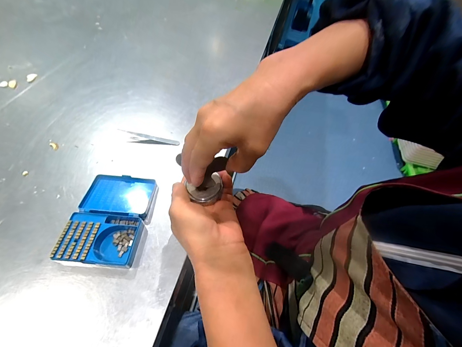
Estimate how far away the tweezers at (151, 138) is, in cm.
44.2
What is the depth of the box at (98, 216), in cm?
33.9
